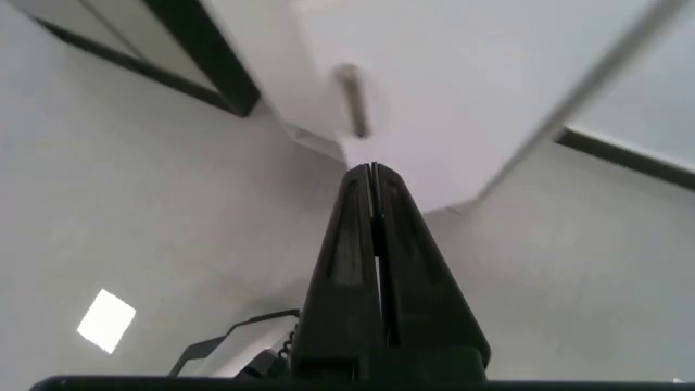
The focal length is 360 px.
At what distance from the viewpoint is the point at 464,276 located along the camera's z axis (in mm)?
822

